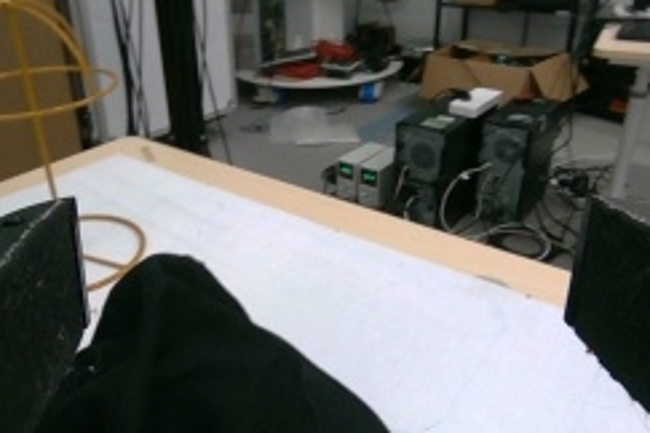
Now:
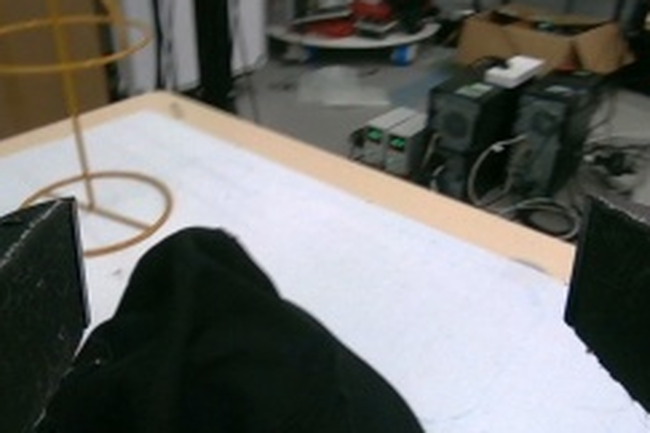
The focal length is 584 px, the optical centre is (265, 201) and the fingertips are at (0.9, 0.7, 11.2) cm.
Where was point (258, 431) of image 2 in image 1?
out of view
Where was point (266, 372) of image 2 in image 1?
[232, 383]
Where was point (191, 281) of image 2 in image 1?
[157, 301]
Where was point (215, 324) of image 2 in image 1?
[182, 340]
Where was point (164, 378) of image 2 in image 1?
[135, 392]
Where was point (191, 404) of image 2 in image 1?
[162, 417]
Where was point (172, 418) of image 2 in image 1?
[144, 430]
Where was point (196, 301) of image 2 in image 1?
[163, 319]
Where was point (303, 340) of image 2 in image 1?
[268, 355]
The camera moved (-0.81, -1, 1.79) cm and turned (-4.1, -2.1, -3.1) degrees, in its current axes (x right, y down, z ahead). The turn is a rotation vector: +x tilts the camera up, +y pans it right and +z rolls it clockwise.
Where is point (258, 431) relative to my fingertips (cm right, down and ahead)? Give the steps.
Same point in image 1: out of view, so can't triangulate
Depth by eye ~ 22.0 cm
Right of the camera = (x - centre x) * depth / focal length = (258 - 265) * 22.0 / 584 = -0.3 cm
Down from the camera = (y - centre y) * depth / focal length = (431 - 201) * 22.0 / 584 = 8.7 cm
From the fingertips = (right, down, depth) - fingertips = (-0.3, 8.7, 22.0) - (0.9, 0.7, 11.2) = (-1.2, 8.0, 10.8) cm
Would closing now pinch that exact spot? no
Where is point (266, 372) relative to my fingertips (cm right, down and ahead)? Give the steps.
Same point in image 1: (232, 383)
Lens distortion: small
Corrected for the turn = (232, 383) rotated by (4.1, 2.1, 3.1) degrees = (245, 336)
Parallax in y = 336 - 372 = -36 px
Pixels from centre = 336 - 201 = 135 px
Depth = (focal length * move down - pixels from centre * move ahead) / parallax = (584 * (-1) - 135 * 1.79) / (-36) = (-584 - 241.65) / (-36) = -825.65 / (-36) = 22.9 cm
Right of the camera = (x - centre x) * depth / focal length = (266 - 265) * 22.9 / 584 = 0.0 cm
Down from the camera = (y - centre y) * depth / focal length = (372 - 201) * 22.9 / 584 = 6.7 cm
From the fingertips = (right, down, depth) - fingertips = (0.0, 6.7, 22.9) - (0.9, 0.7, 11.2) = (-0.9, 6.0, 11.7) cm
Would closing now pinch that exact spot? no
